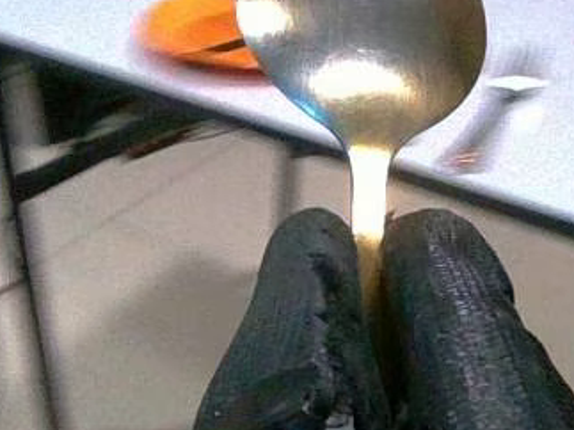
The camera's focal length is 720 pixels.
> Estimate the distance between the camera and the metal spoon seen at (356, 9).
0.119 m.
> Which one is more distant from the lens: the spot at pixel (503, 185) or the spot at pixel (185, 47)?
The spot at pixel (185, 47).
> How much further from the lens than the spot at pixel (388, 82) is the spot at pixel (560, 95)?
0.384 m.
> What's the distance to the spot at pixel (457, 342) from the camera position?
0.067 m.
